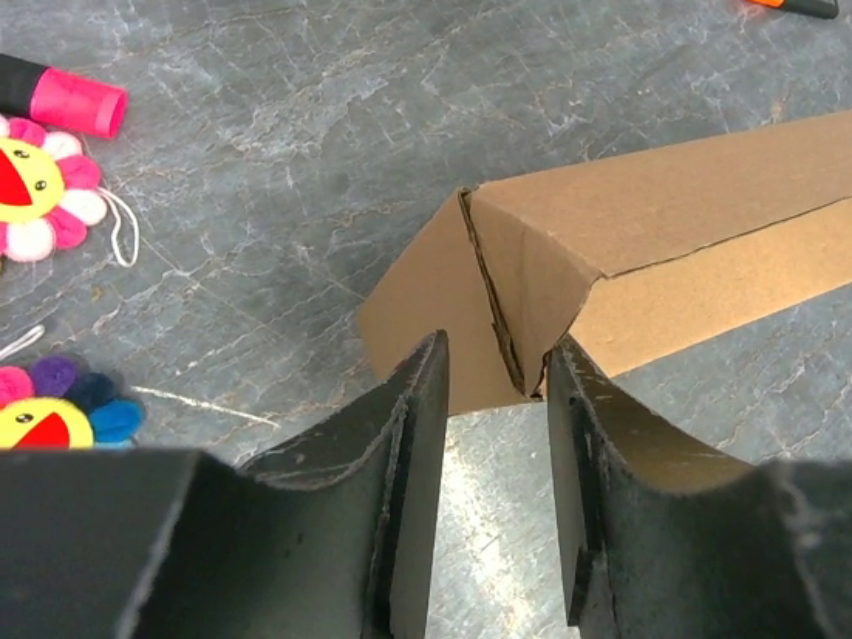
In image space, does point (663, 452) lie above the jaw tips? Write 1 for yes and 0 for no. 0
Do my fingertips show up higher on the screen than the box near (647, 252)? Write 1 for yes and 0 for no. 0
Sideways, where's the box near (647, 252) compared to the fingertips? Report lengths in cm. 3.5 centimeters right
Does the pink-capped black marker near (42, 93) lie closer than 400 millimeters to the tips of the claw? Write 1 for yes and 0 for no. 1
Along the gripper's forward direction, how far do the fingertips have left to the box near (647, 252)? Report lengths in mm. 12 millimeters
